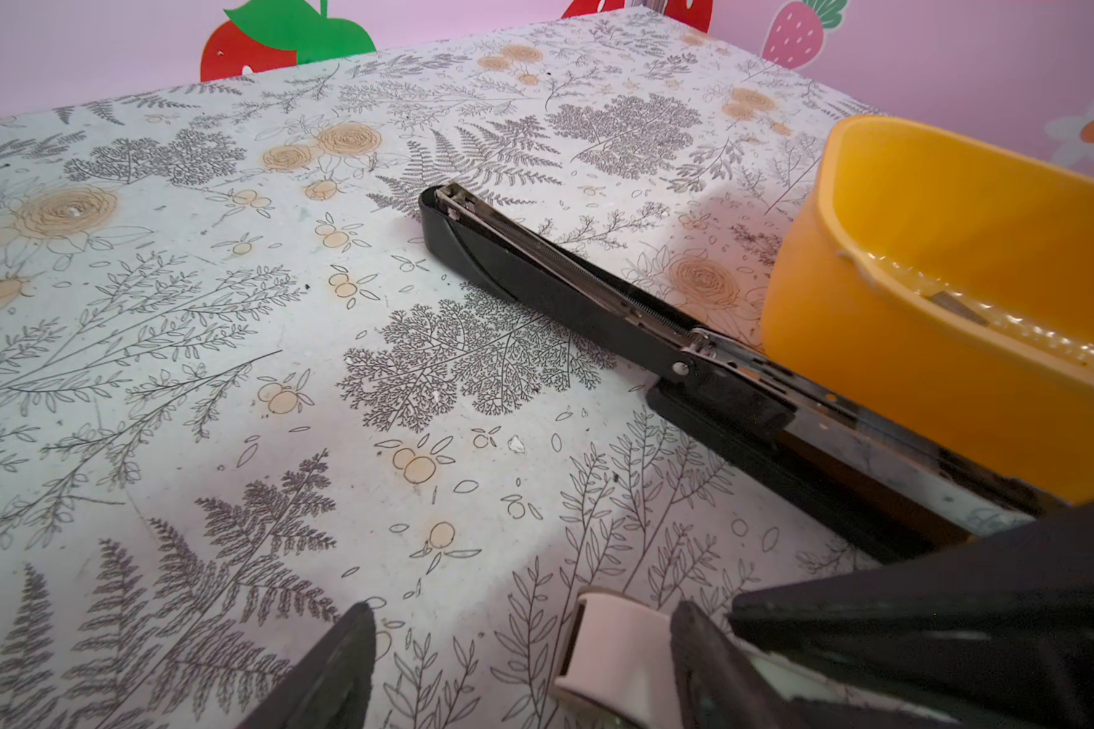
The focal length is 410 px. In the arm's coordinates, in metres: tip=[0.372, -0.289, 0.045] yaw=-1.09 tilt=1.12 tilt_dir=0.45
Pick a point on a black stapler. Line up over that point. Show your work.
Black stapler: pixel (592, 300)
Going straight down, the gripper lands at: (514, 650)
Gap right in the picture ≈ 0.029 m
Gap up in the picture ≈ 0.114 m
Picture right, in the arm's axes = (cos(yaw), sin(yaw)) = (cos(-1.09), sin(-1.09)) = (0.462, -0.887)
Picture up, in the arm's axes = (-sin(yaw), cos(yaw)) = (0.887, 0.462)
Move = gap right × picture right + gap up × picture up = 0.029 × (0.462, -0.887) + 0.114 × (0.887, 0.462) = (0.115, 0.027) m
Target = tip + move = (0.372, -0.289) + (0.115, 0.027) = (0.487, -0.262) m
Distance to move = √(0.115² + 0.027²) = 0.118 m
Lined up before the move (within 0.02 m)? 0.118 ≥ 0.02, so no
